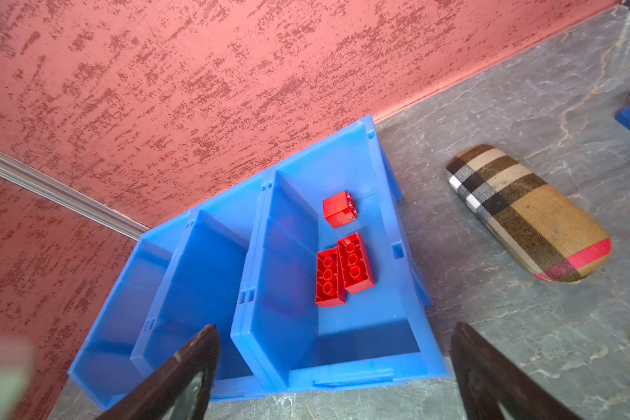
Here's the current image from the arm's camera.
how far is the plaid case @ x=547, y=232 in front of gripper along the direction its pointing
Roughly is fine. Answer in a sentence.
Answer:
In the gripper's forward direction, the gap from the tips to the plaid case @ x=547, y=232 measures 0.10 m.
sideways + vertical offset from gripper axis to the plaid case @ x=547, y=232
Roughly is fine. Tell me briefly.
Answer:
Shift 0.18 m right and 0.02 m down.
